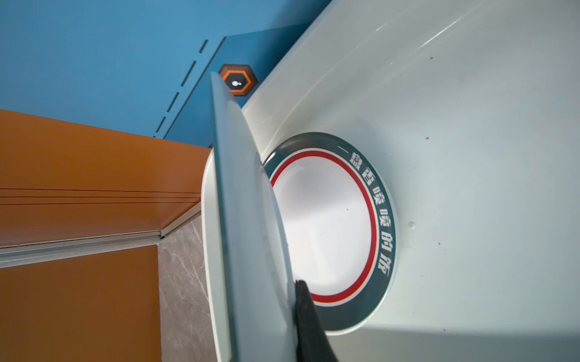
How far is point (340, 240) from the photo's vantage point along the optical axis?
0.684 feet

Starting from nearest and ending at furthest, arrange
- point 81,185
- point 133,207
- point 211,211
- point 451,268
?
point 451,268, point 211,211, point 81,185, point 133,207

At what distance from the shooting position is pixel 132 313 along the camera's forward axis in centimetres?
64.3

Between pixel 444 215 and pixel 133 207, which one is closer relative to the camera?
pixel 444 215

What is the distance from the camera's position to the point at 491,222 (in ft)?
0.495

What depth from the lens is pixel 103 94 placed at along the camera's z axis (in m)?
0.199

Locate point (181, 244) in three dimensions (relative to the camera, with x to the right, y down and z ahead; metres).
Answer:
(-0.283, 0.182, 0.569)

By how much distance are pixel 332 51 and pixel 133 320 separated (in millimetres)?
870

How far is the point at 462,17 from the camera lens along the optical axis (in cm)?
16.2

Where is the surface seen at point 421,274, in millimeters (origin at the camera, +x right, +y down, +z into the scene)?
(122, 82, 179)

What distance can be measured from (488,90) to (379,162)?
0.093m

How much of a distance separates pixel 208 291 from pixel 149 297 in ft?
1.964

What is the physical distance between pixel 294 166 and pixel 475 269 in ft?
0.602

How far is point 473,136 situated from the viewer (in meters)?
0.160

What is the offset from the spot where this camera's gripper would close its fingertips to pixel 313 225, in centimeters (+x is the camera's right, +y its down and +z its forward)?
(3.6, 0.4, 13.9)

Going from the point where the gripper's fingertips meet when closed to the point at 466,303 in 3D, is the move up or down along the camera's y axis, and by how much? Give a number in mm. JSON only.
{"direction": "down", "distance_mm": 43}

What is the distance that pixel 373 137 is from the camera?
214 mm

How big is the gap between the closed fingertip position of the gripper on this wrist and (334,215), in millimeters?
133

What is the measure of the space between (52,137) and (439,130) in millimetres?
402

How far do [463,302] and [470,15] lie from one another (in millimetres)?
211

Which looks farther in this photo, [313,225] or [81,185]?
[81,185]

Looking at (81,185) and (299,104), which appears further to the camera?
(81,185)

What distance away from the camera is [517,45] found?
0.478ft

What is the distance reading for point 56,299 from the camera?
56.2 cm

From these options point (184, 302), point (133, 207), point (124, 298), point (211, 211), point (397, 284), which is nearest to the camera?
point (397, 284)

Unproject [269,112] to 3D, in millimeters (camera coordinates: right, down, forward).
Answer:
(-16, -69, 239)

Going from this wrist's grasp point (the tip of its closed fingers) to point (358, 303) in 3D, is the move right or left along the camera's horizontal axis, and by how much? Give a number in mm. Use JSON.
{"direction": "right", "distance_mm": 69}
